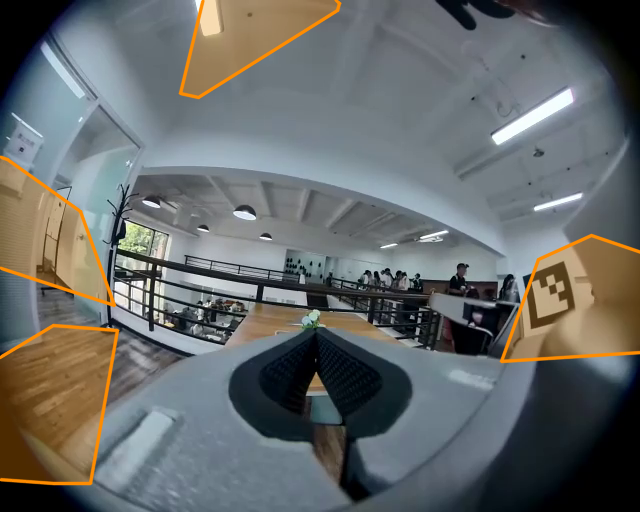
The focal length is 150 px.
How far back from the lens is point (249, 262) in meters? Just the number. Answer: 7.18
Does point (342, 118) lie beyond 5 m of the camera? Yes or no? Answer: No
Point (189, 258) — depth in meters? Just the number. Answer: 6.48
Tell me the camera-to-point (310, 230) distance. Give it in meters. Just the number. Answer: 7.87
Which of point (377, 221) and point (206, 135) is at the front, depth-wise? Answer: point (206, 135)
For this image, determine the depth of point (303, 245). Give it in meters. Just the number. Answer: 7.78
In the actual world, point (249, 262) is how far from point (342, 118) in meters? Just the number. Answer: 7.01
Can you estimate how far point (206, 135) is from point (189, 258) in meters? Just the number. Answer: 7.42
